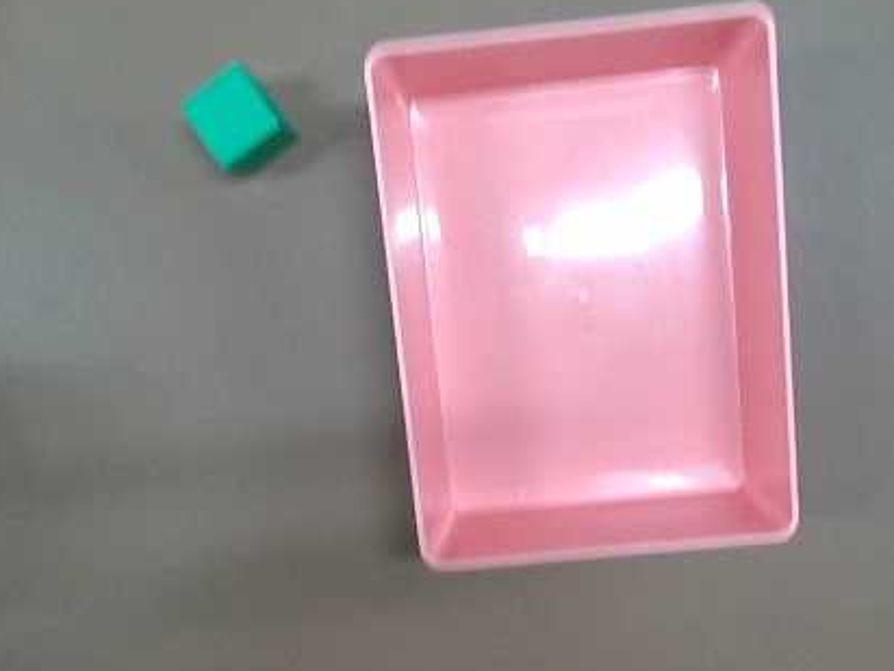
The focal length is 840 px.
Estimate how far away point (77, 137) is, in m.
0.600
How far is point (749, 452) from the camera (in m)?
0.605
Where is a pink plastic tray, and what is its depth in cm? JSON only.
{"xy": [762, 296], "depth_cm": 54.0}
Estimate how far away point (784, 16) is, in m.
0.570
